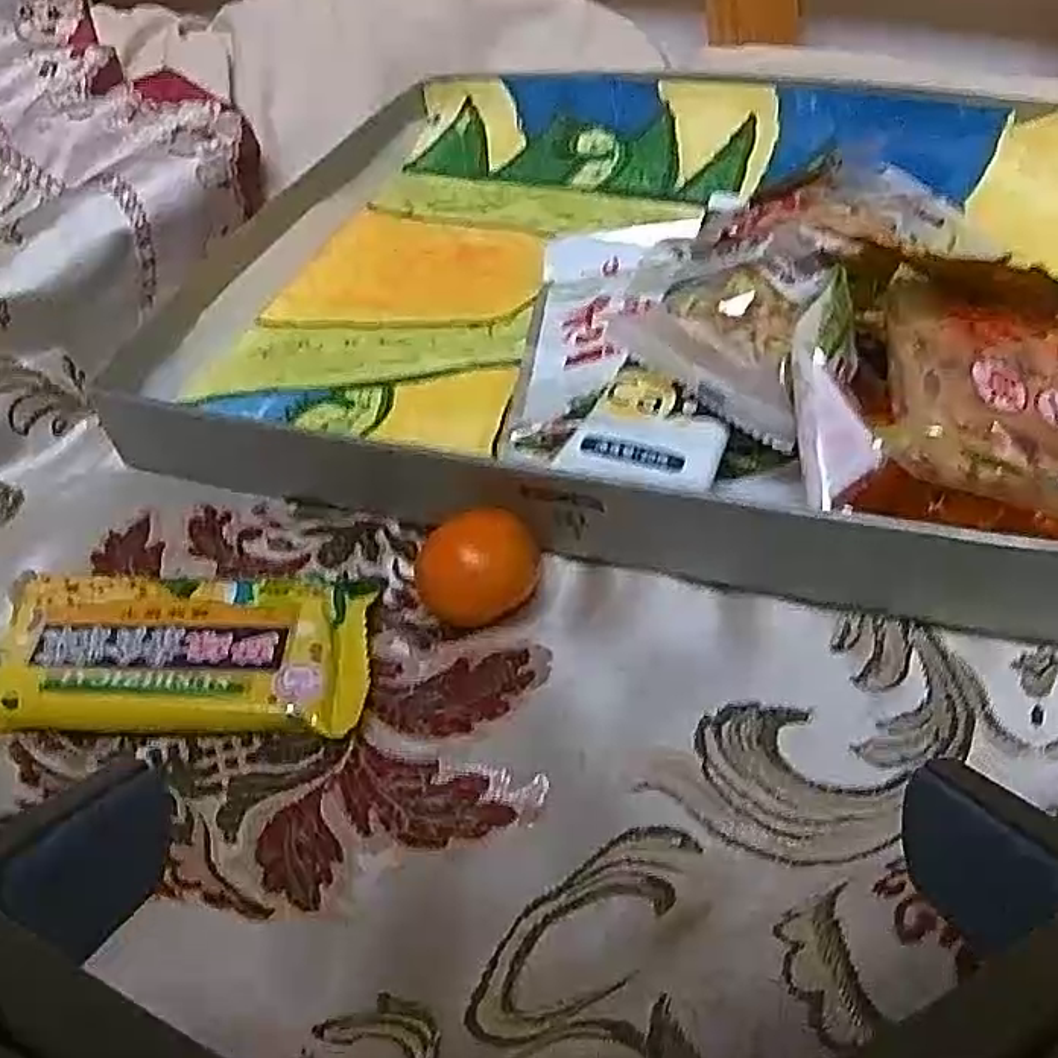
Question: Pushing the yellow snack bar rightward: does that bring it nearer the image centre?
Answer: yes

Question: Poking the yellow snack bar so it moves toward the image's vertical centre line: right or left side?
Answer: left

